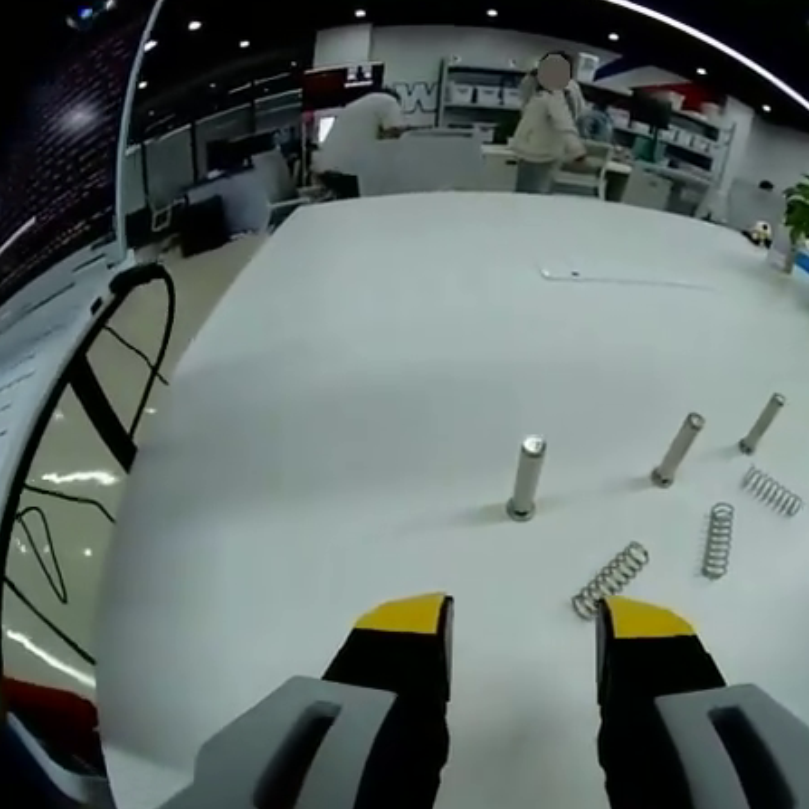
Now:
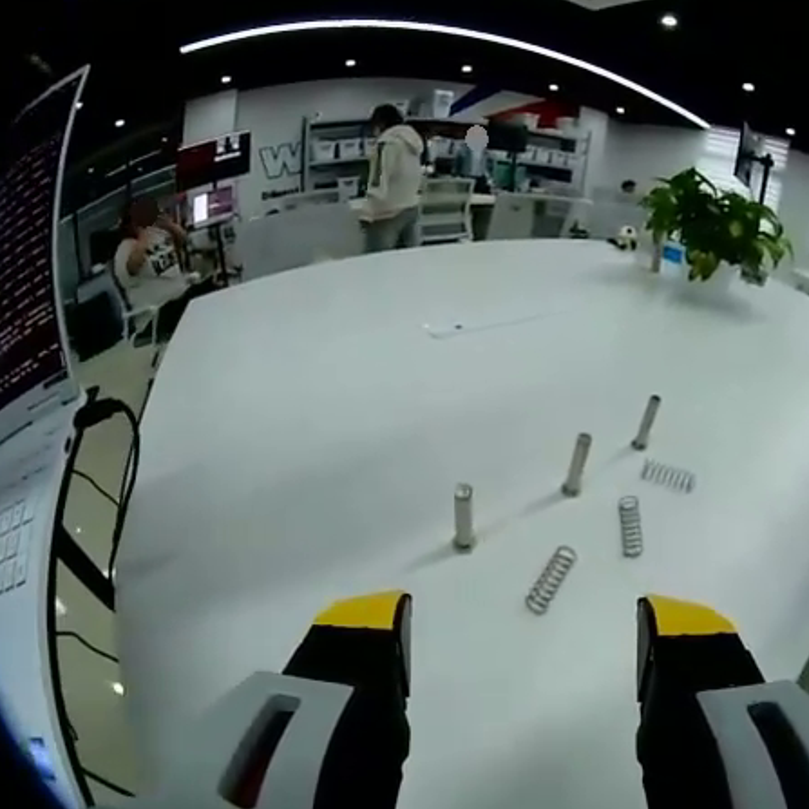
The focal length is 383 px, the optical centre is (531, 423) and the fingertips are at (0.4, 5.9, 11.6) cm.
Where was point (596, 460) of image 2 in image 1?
[698, 451]
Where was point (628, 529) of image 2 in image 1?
[715, 543]
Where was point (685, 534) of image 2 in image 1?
[773, 565]
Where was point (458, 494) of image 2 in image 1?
[527, 448]
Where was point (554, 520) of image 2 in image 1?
[634, 509]
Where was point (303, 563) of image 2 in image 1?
[332, 487]
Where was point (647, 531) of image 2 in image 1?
[734, 550]
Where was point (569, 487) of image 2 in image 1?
[661, 474]
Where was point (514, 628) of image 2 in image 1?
[557, 628]
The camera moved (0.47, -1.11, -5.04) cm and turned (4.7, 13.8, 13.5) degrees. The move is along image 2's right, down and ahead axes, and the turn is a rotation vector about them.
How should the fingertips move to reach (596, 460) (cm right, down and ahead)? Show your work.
Match in image 1: (698, 451)
Lens distortion: small
Without the rotation = (698, 451) rotated by (-4.7, -13.8, -13.5) degrees = (603, 453)
Shift in x = 603 - 596 = 7 px, too small to triangulate
Depth ≈ 35.4 cm
Right of the camera = (x - centre x) · depth / focal length = (596 - 531) · 35.4 / 383 = 6.0 cm
Down from the camera = (y - centre y) · depth / focal length = (460 - 423) · 35.4 / 383 = 3.4 cm
Offset = (right, down, depth) - fingertips = (6.0, 3.4, 35.4) - (0.4, 5.9, 11.6) = (5.6, -2.5, 23.8) cm
Would the fingertips close on that exact spot? no
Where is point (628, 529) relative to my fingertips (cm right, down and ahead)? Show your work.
Match in image 1: (715, 543)
Lens distortion: too large to triangulate
Depth ≈ 28.8 cm
Right of the camera ≈ 7.7 cm
Down from the camera ≈ 8.4 cm
Offset = (right, down, depth) - fingertips = (7.7, 8.4, 28.8) - (0.4, 5.9, 11.6) = (7.3, 2.5, 17.2) cm
Would the fingertips close on that exact spot? no
